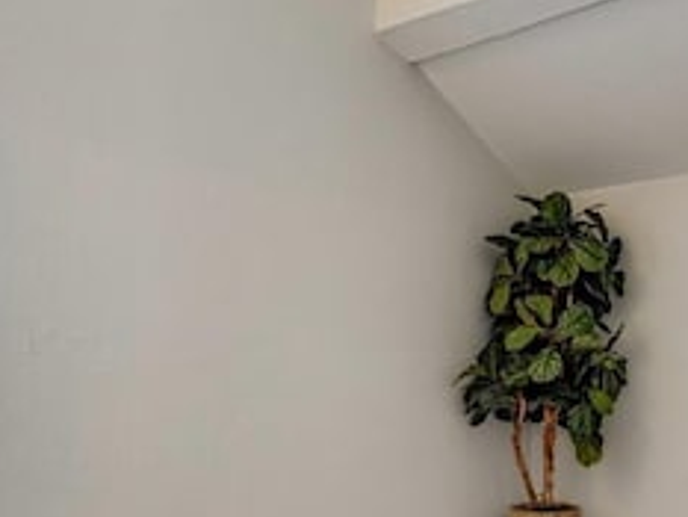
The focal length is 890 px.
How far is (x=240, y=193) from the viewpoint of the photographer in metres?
3.01

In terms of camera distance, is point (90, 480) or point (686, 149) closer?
point (90, 480)

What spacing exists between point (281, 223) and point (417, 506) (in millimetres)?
1278

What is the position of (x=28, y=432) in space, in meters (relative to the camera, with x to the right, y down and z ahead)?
(-0.83, 0.47, 2.43)

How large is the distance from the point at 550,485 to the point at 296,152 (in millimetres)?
1739

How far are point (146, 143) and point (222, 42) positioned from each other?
1.51ft

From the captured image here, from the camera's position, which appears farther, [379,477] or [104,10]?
[379,477]

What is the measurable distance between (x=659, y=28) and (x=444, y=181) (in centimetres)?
107

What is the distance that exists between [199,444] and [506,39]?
1.83 m

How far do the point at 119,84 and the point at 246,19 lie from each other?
0.55 m

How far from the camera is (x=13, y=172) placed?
2499 millimetres

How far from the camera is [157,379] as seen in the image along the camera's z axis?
272 cm

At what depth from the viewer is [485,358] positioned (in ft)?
12.0

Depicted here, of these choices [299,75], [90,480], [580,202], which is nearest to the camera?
[90,480]

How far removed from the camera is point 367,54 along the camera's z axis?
3.49m

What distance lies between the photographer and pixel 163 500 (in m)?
2.68

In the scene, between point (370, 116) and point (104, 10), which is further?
point (370, 116)

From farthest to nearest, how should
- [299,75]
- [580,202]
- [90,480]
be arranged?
[580,202] → [299,75] → [90,480]

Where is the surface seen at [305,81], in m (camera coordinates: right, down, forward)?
(-0.12, -0.60, 3.25)

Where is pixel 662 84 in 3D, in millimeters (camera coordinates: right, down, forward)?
(1160, -621, 3241)

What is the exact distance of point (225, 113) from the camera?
300 cm

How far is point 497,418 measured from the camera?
12.6 ft

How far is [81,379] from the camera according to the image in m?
2.55
